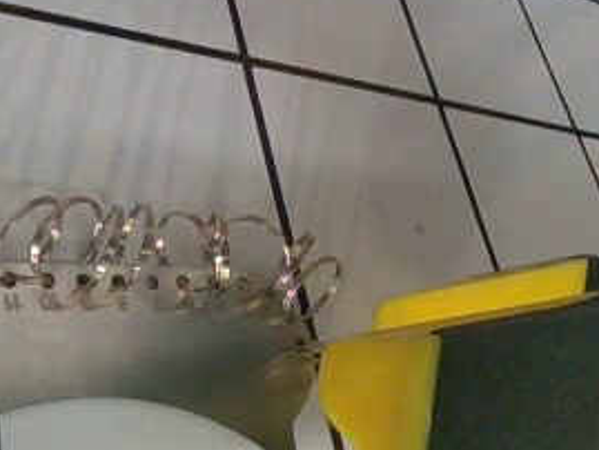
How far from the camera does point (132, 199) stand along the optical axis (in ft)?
0.80

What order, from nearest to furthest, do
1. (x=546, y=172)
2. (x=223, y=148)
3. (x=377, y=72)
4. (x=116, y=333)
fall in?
(x=116, y=333) < (x=223, y=148) < (x=377, y=72) < (x=546, y=172)

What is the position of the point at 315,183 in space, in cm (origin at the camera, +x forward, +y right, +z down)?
(29.3, 0.5, -1.4)

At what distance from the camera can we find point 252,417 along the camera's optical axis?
0.24 metres

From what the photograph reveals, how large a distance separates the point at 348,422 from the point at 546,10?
337mm

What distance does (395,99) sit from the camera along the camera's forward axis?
0.34 meters

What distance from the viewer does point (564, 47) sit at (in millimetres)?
462

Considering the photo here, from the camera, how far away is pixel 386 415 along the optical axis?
184 mm

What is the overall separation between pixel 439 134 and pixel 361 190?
6.2cm

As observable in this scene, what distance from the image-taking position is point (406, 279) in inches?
11.94

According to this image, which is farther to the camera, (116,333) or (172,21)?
(172,21)

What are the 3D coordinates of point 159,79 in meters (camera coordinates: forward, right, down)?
(0.268, -0.043, -0.045)

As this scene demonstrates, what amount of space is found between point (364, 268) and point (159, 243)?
78 mm

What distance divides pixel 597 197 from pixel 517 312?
10.24 inches

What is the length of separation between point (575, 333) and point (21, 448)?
0.12 meters

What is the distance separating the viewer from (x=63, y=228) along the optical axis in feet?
0.74

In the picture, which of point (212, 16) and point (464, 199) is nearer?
point (212, 16)

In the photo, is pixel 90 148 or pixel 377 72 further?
pixel 377 72

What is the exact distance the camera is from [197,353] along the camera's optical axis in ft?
0.77

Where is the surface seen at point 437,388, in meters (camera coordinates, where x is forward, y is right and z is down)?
(0.176, 0.026, 0.031)

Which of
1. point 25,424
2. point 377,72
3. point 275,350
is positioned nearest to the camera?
point 25,424

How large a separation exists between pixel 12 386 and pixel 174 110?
0.334ft

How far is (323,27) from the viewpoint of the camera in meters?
0.34
